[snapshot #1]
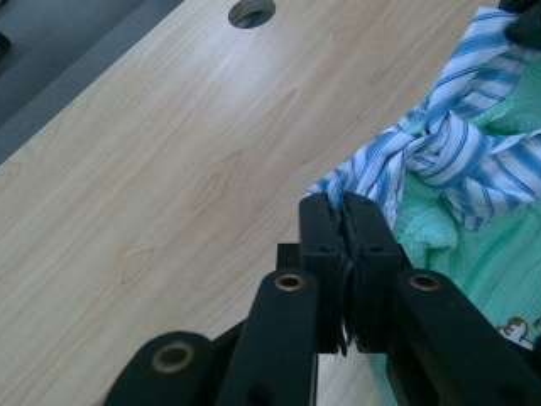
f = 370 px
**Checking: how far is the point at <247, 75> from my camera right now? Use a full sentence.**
The point at <247, 75> appears at a camera distance of 327 millimeters.

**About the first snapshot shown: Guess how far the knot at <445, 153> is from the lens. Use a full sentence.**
The distance between the camera and the knot at <445, 153> comes out to 99 millimeters.

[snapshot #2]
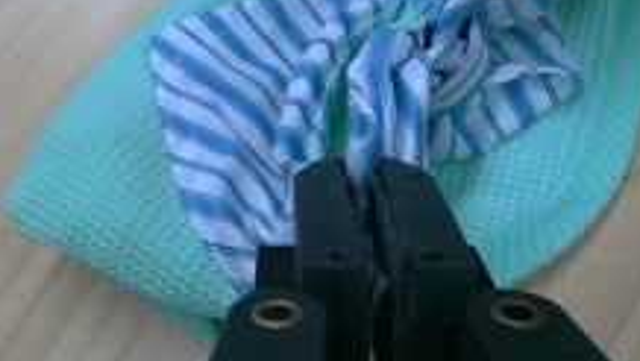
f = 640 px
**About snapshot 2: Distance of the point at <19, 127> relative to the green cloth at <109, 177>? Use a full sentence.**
The straight-line distance between the green cloth at <109, 177> and the point at <19, 127> is 61 millimeters.

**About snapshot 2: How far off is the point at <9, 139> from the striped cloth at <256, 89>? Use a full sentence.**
The striped cloth at <256, 89> and the point at <9, 139> sit about 82 millimeters from each other.

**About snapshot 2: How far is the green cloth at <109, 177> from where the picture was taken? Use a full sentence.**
Looking through the camera, the green cloth at <109, 177> is about 143 millimeters away.

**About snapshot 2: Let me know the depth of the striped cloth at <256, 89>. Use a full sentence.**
The striped cloth at <256, 89> appears at a camera distance of 155 millimeters.

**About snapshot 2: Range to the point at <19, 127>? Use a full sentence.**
The camera sees the point at <19, 127> at a depth of 185 millimeters.

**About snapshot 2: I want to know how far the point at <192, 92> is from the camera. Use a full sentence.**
The point at <192, 92> sits 146 millimeters from the camera.

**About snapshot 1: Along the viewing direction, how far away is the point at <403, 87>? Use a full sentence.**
The image puts the point at <403, 87> at a depth of 284 millimeters.

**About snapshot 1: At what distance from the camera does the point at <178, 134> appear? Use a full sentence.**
As far as I can tell, the point at <178, 134> is 314 millimeters from the camera.

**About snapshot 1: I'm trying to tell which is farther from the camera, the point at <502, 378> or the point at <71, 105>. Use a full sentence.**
Given the point at <502, 378> and the point at <71, 105>, the farther one from the lens is the point at <71, 105>.

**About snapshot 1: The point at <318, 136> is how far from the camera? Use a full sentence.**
The distance between the lens and the point at <318, 136> is 281 millimeters.

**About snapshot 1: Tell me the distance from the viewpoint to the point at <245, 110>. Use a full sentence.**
Measured from the camera, the point at <245, 110> is 309 millimeters away.

